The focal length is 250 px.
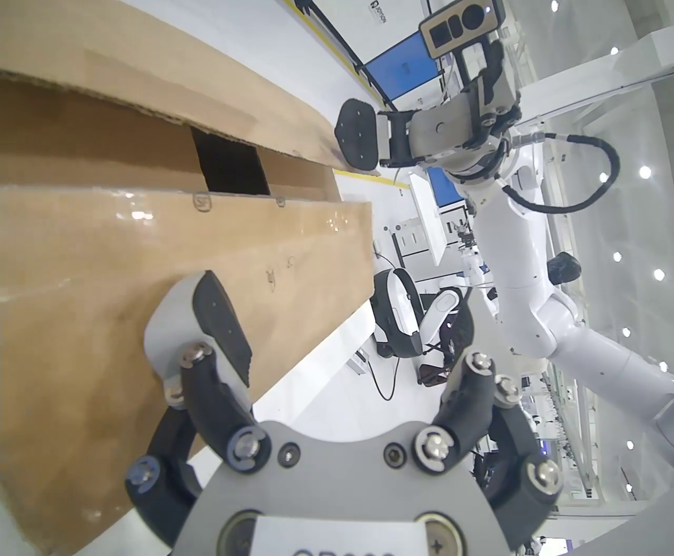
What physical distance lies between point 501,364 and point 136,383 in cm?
13.5

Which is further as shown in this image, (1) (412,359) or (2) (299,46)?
(1) (412,359)

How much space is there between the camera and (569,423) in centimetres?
448.7

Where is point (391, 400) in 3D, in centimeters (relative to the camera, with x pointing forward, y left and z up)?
(204.4, -39.9, -100.8)

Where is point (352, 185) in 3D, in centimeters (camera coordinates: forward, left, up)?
(235.8, -9.3, 87.3)

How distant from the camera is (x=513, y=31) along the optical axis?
4.004 m

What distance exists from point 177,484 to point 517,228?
342 millimetres

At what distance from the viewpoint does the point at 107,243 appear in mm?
91

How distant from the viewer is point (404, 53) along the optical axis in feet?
9.271

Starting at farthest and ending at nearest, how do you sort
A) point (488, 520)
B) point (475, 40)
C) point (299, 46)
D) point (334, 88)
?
point (334, 88) → point (299, 46) → point (475, 40) → point (488, 520)

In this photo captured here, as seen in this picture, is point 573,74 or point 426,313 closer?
point 426,313

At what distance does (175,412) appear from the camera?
0.079m

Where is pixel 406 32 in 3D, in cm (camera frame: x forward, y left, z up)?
(252.9, -66.9, 262.2)

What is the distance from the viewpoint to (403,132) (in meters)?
0.223

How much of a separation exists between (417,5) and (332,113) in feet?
4.468

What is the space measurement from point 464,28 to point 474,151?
103 mm

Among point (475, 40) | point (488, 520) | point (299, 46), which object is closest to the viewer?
point (488, 520)

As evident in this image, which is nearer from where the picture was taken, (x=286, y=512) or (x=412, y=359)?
(x=286, y=512)

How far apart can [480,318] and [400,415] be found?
7.882ft

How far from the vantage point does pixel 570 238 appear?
4.887 m

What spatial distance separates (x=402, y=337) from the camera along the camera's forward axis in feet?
6.061

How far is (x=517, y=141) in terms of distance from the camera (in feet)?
0.767

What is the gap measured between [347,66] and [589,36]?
3952mm
